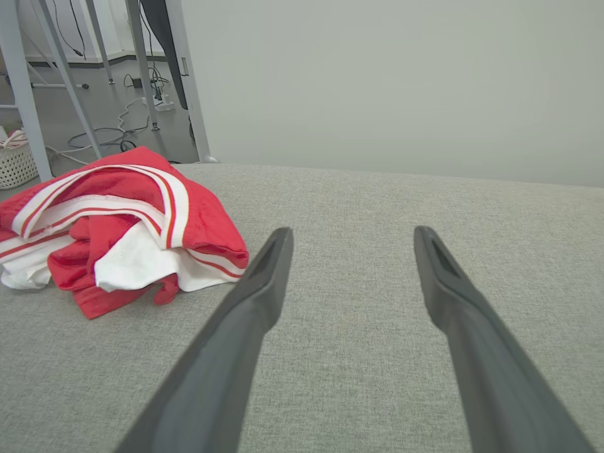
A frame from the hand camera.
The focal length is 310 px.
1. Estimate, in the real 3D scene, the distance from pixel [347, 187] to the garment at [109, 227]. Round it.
26cm
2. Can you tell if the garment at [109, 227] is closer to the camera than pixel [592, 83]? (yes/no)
Yes
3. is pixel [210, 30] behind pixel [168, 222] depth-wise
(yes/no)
Yes
